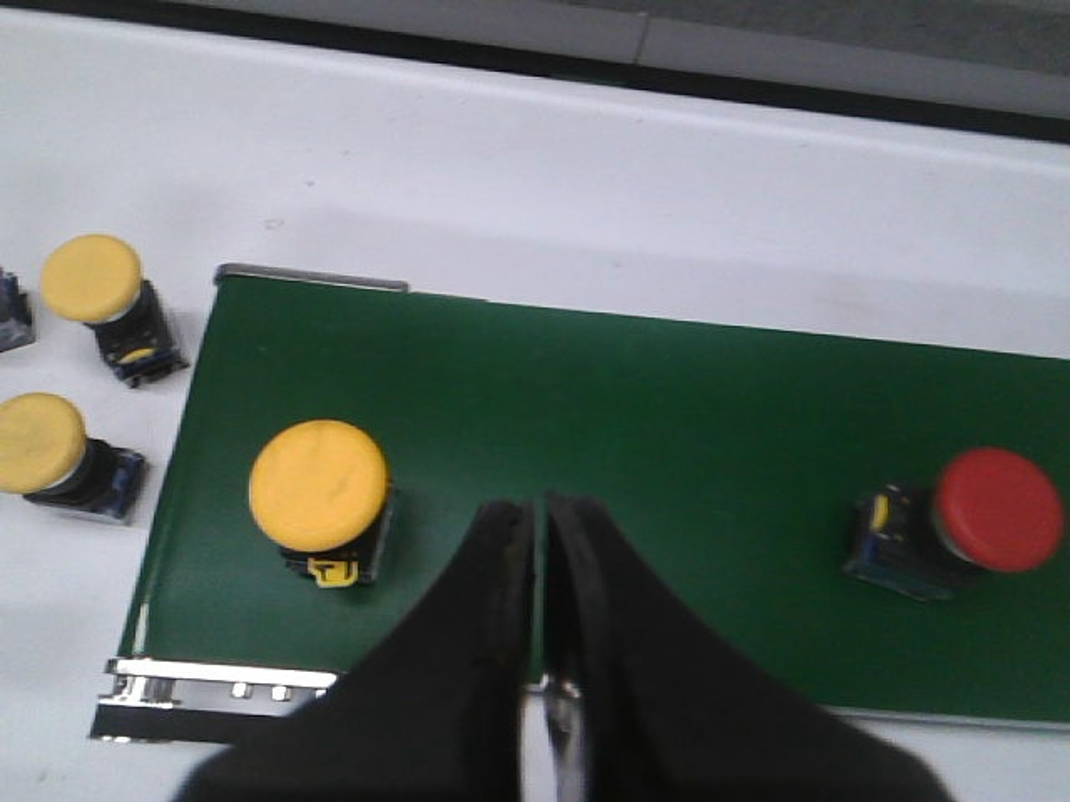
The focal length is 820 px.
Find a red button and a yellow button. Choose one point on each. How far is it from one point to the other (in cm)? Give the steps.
Red button: at (997, 502), depth ≈ 26.1 cm
Yellow button: at (318, 480), depth ≈ 25.5 cm
Gap across the image ≈ 21.3 cm
Depth gap = 26.1 − 25.5 = 0.6 cm
Distance = √(gap across the image² + depth gap²) = √(21.3² + 0.6²) = 21.3 cm
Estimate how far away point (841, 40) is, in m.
0.43
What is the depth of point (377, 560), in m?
0.29
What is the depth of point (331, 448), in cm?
25.9
